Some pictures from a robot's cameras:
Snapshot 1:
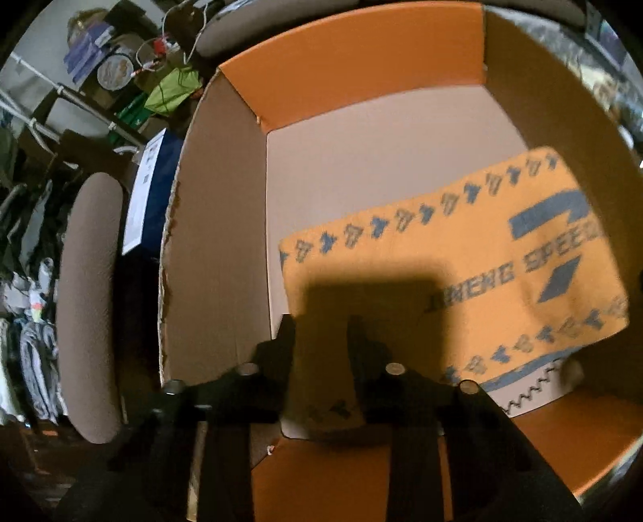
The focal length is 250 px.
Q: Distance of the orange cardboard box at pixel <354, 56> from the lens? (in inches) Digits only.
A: 5.9
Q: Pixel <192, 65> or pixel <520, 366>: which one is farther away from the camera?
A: pixel <192, 65>
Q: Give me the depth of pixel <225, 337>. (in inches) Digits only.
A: 4.9
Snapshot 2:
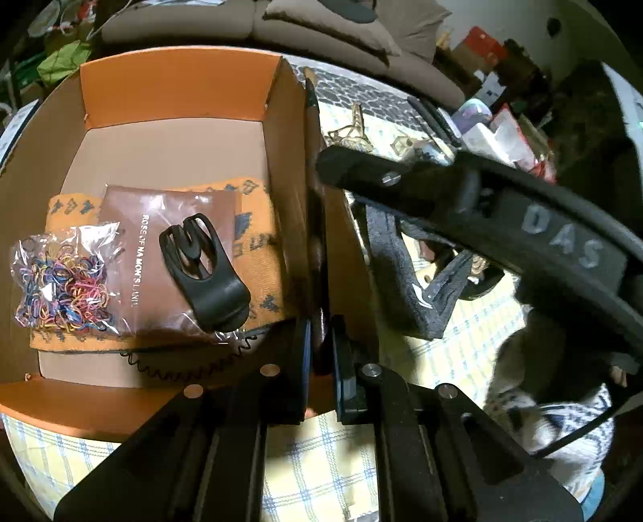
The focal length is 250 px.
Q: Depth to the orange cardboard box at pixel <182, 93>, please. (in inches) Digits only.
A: 7.6
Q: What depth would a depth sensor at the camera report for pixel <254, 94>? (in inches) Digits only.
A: 8.9
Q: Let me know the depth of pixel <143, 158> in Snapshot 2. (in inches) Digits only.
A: 7.4
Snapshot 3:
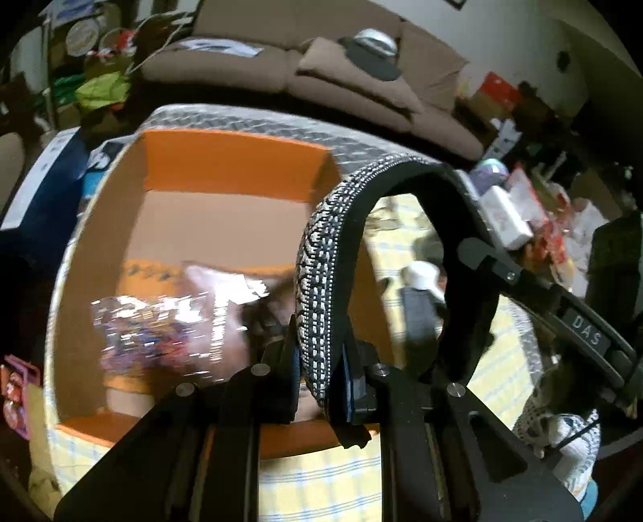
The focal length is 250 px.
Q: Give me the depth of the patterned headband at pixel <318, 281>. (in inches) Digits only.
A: 3.4
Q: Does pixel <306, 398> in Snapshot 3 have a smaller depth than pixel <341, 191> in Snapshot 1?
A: No
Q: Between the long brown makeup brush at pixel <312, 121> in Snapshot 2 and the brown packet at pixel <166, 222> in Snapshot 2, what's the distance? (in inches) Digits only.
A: 4.9
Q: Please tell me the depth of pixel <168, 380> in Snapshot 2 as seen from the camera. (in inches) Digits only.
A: 5.2
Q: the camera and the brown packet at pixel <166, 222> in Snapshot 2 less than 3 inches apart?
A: No
